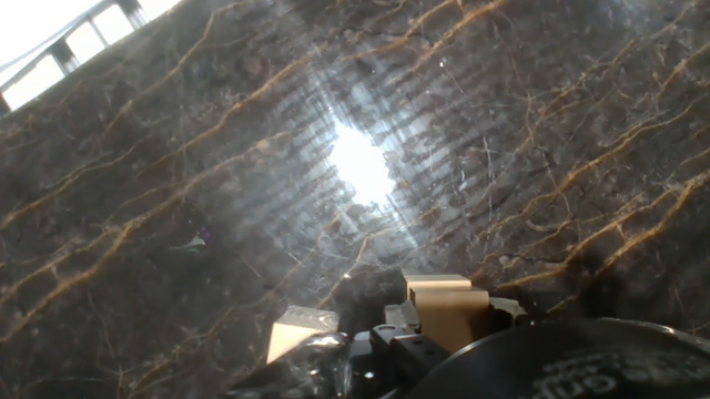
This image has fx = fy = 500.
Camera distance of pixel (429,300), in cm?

Pixel (429,300) is at a depth of 20.1 centimeters.

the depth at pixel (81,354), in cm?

Pixel (81,354) is at a depth of 26.3 centimeters.

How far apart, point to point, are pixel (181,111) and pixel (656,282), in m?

Taking depth into account, pixel (181,111) and pixel (656,282) are 0.266 meters apart.

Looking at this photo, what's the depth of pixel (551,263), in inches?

Measured from the camera, pixel (551,263) is 10.4 inches away.

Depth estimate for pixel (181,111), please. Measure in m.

Seen from the camera, pixel (181,111) lies at a depth of 0.270 meters.

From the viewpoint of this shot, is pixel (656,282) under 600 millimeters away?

Yes

